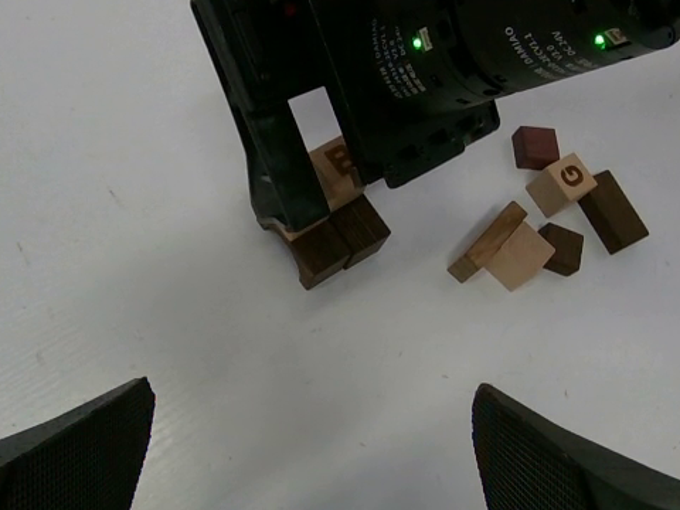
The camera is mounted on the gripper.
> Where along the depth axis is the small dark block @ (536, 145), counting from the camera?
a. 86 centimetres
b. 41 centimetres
b.
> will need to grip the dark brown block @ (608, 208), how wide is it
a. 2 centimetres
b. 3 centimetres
b.
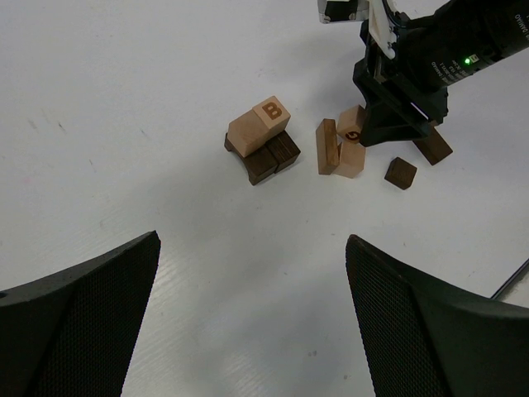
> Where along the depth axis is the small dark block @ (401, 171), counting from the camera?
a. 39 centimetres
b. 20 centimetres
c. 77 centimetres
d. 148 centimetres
a.
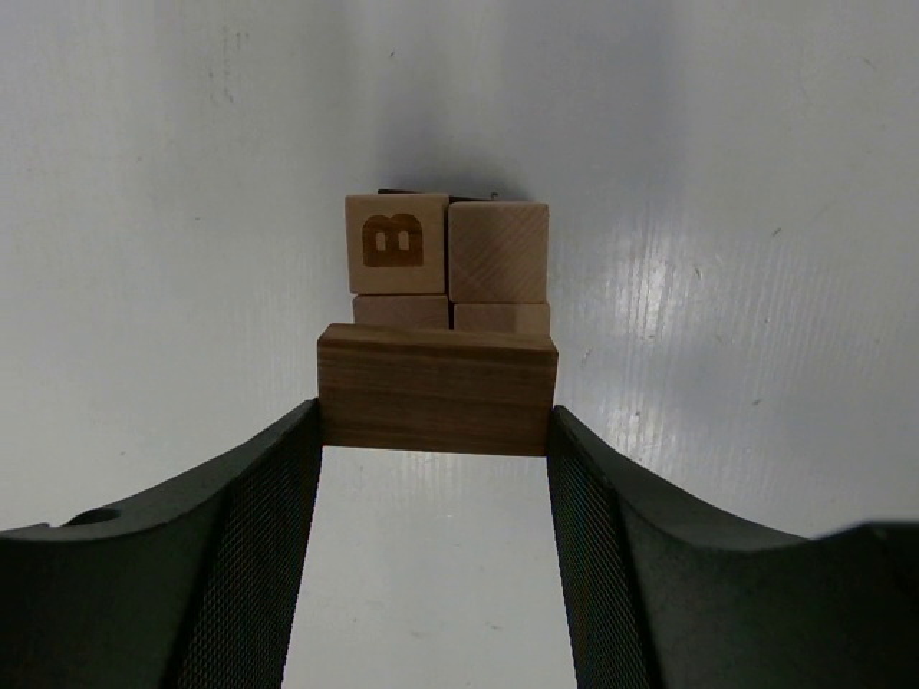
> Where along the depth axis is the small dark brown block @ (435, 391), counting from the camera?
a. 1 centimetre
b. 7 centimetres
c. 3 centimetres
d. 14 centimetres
d.
